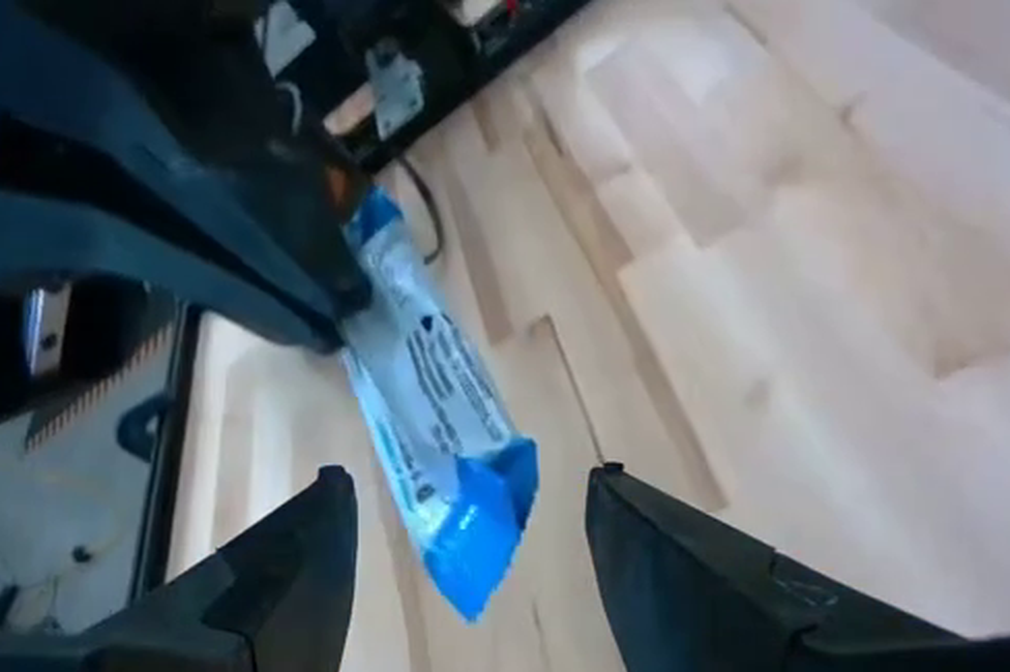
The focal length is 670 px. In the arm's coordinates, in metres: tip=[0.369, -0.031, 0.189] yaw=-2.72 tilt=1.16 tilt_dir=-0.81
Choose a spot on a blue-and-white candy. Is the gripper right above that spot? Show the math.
Blue-and-white candy: at (439, 404)
Going straight down, the gripper lands at: (475, 495)
Error right in the image ≈ -0.002 m
Error up in the image ≈ 0.015 m
Image right, in the arm's axes = (cos(yaw), sin(yaw)) = (cos(-2.72), sin(-2.72)) = (-0.912, -0.409)
Image up, in the arm's axes = (-sin(yaw), cos(yaw)) = (0.409, -0.912)
Move = error right × image right + error up × image up = -0.002 × (-0.912, -0.409) + 0.015 × (0.409, -0.912) = (0.008, -0.013) m
New position = tip + move = (0.369, -0.031) + (0.008, -0.013) = (0.377, -0.044) m
Distance to move = √(0.008² + (-0.013)²) = 0.015 m
Lined up (within 0.02 m)? 0.015 < 0.02, so yes
